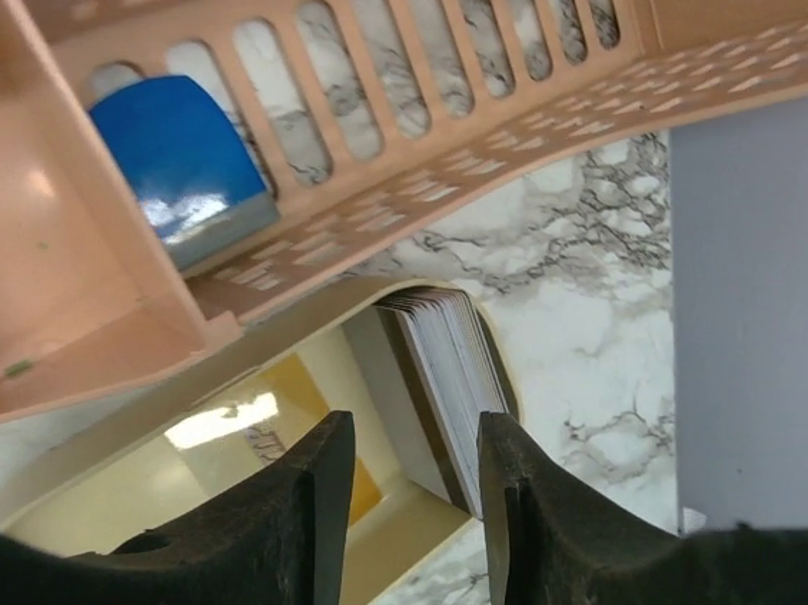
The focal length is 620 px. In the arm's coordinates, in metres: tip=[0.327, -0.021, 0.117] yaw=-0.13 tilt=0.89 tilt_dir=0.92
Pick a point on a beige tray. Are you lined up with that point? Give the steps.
Beige tray: at (19, 308)
Going straight down, the gripper lands at: (285, 365)
Gap right in the picture: about -0.081 m
Gap up in the picture: about 0.026 m
Picture right, in the arm's axes = (cos(yaw), sin(yaw)) = (cos(-0.13), sin(-0.13)) = (0.992, -0.130)
Picture up, in the arm's axes = (-sin(yaw), cos(yaw)) = (0.130, 0.992)
Move = gap right * picture right + gap up * picture up = -0.081 * (0.992, -0.130) + 0.026 * (0.130, 0.992) = (-0.077, 0.036) m
Goal = tip + move = (0.327, -0.021) + (-0.077, 0.036) = (0.250, 0.015) m
Length of the move = sqrt((-0.077)^2 + 0.036^2) = 0.085 m
Lined up (within 0.02 m)? 0.085 >= 0.02, so no
